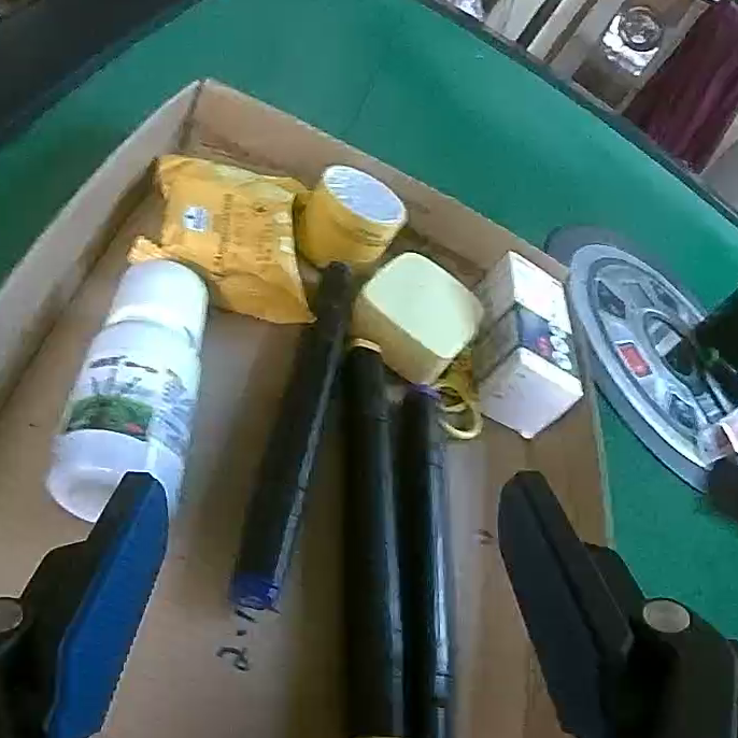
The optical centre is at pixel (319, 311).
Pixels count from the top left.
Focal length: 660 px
Q1. so where's the yellow tape roll relative to the camera? x, y, z please, in m, axes x right, y down, z forward.
A1. [0.010, -0.041, 0.253]

Q2. Give three numbers, x, y, z, in m: the position of the white bottle relative to the camera, with axes x right, y down, z forward.
A2. [-0.046, 0.016, 0.156]

Q3. What are the camera-frame x, y, z coordinates of the yellow pouch, in m? The axes are x right, y down, z forward.
A3. [-0.031, -0.028, 0.217]

